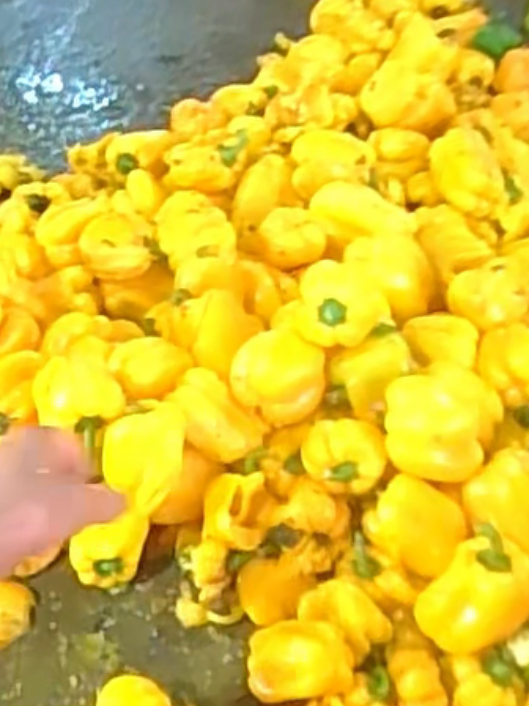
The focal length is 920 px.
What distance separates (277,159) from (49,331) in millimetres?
428

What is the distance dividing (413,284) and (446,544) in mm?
309

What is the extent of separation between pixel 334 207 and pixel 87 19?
73.0cm

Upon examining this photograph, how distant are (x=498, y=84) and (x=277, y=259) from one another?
639 mm

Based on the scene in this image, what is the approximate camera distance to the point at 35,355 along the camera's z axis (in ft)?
2.69

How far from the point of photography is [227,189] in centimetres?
114.3

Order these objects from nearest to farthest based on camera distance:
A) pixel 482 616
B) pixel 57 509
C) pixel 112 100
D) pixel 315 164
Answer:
1. pixel 57 509
2. pixel 482 616
3. pixel 315 164
4. pixel 112 100

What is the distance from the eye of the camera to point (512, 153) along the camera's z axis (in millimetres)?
1298

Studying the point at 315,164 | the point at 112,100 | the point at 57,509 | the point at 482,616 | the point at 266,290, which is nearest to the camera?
the point at 57,509

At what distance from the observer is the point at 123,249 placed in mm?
1017

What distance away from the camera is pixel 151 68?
1.49m

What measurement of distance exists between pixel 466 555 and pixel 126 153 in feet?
2.27

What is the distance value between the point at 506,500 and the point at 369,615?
0.501 feet

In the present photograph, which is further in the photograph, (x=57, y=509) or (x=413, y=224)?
(x=413, y=224)

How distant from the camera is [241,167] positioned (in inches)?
45.16

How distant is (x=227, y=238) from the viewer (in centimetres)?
103.7

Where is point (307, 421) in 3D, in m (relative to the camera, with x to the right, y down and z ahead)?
(0.039, 0.063, 0.845)

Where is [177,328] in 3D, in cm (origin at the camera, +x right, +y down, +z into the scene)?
(-8.5, -2.3, 90.4)

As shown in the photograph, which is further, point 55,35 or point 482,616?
point 55,35

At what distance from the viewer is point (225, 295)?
0.91 m

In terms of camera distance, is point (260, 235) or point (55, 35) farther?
point (55, 35)

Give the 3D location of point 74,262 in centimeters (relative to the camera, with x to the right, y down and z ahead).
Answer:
(-20.9, -9.9, 102.6)
